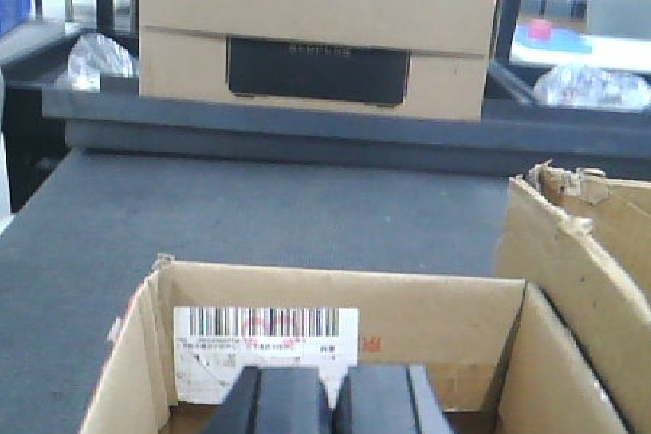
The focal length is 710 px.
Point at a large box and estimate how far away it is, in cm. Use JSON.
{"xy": [264, 19], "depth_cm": 92.4}
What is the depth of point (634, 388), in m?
0.28
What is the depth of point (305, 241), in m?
0.76
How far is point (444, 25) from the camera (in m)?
0.93
